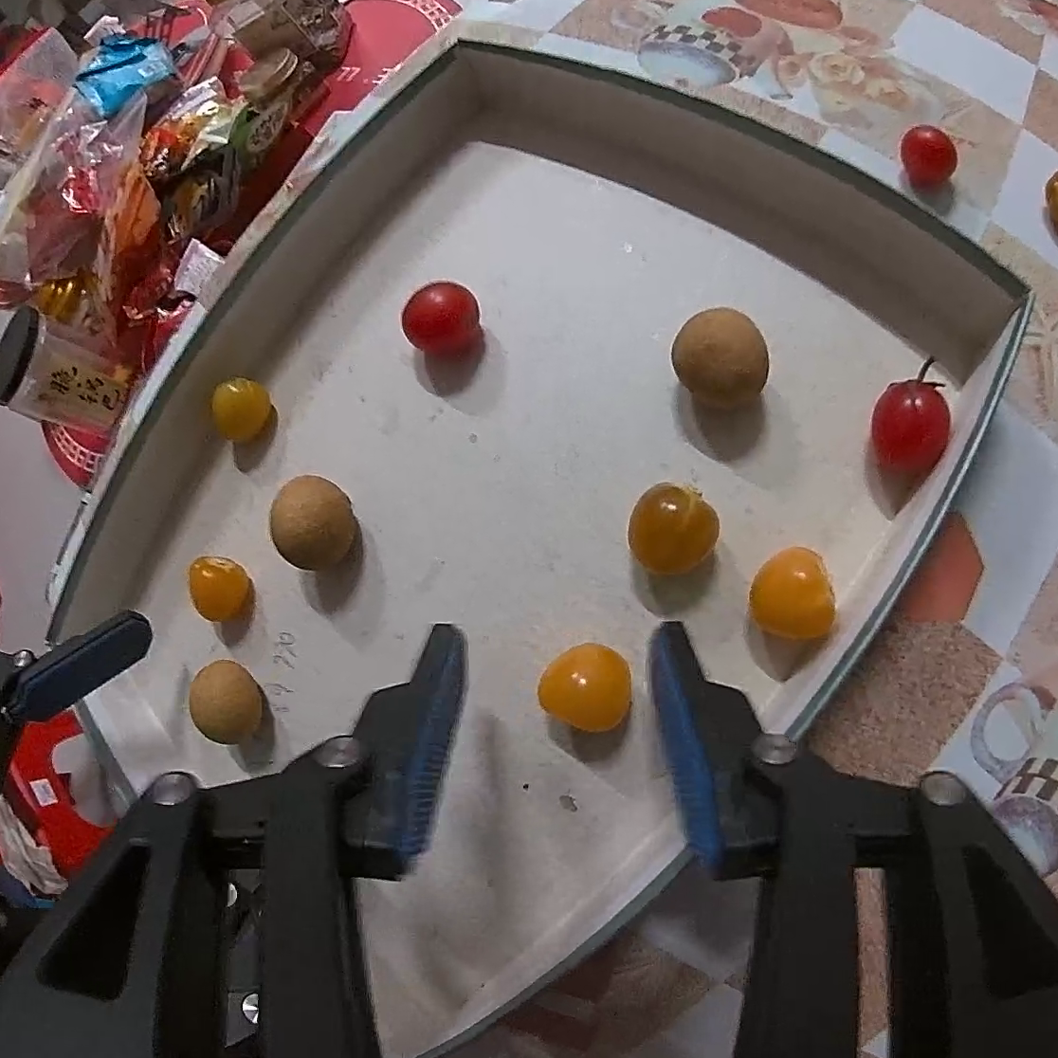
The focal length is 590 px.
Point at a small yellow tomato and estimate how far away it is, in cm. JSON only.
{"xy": [587, 684], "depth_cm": 12.9}
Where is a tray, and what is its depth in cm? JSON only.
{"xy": [597, 204], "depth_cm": 17.4}
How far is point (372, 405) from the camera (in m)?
0.18
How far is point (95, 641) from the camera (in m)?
0.14
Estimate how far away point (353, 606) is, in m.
0.17
